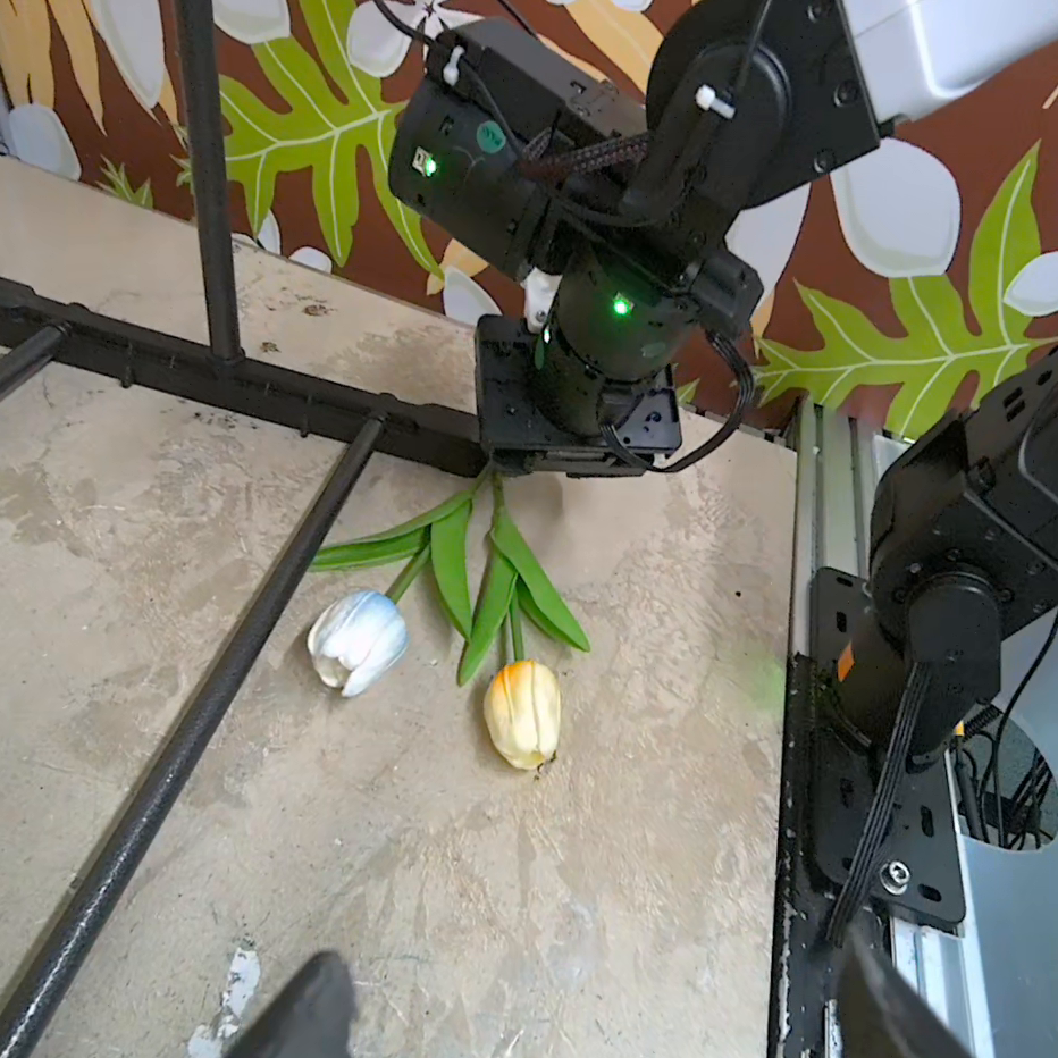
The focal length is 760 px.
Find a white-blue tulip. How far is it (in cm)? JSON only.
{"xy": [359, 636], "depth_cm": 33.1}
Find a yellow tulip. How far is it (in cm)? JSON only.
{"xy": [526, 688], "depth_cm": 33.5}
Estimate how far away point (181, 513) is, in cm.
39.2
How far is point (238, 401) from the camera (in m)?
0.451
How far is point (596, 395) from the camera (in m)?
0.331
